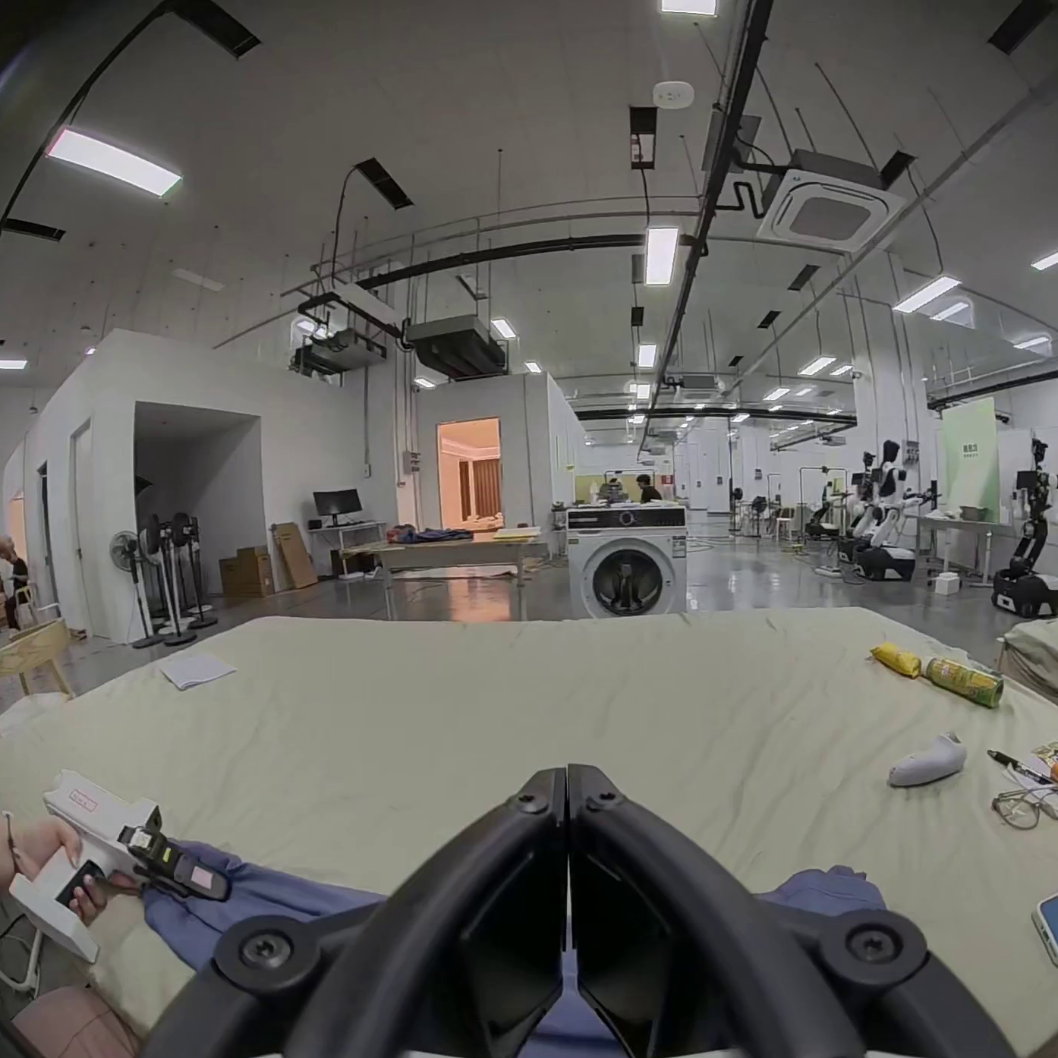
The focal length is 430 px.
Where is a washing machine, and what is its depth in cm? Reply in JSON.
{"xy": [628, 548], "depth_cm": 209.5}
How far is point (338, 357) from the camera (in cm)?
526.1
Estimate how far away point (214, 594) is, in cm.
475.2
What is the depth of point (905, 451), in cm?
540.6
